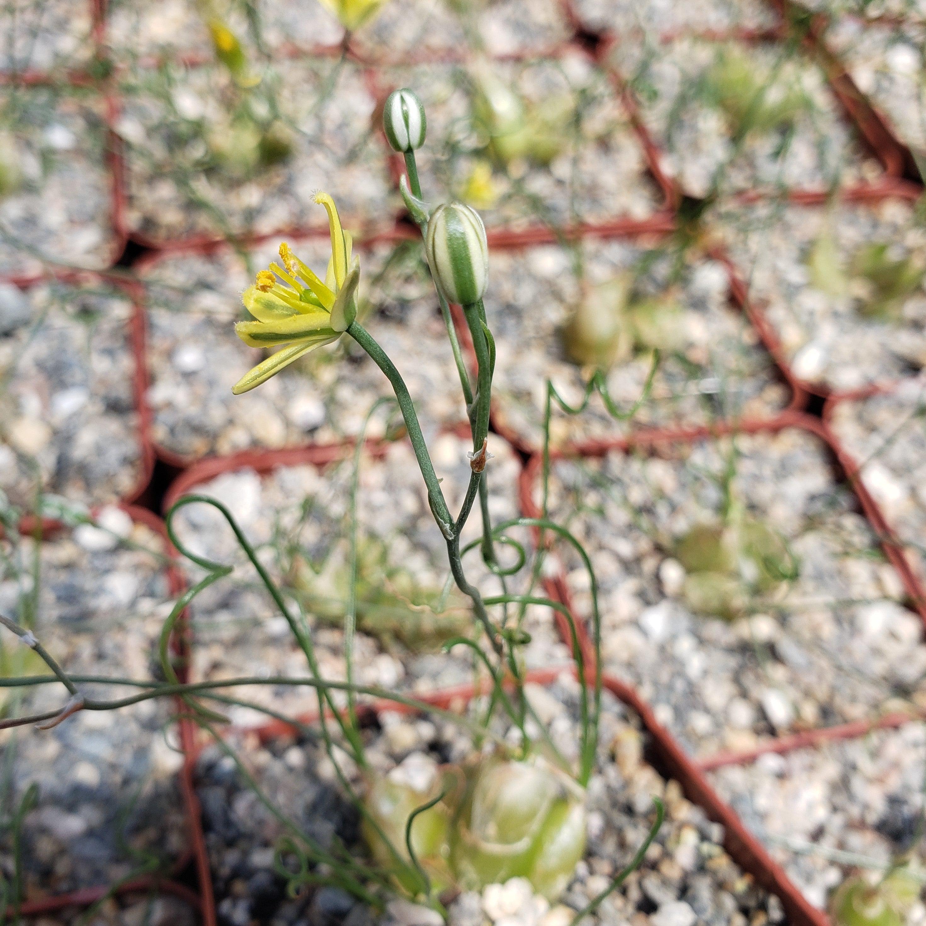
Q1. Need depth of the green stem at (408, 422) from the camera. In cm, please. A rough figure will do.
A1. 16

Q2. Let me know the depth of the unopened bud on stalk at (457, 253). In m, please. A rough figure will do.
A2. 0.15

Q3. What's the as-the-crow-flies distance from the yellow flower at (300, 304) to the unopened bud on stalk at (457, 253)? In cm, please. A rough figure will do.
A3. 3

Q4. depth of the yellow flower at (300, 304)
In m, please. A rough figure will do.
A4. 0.17

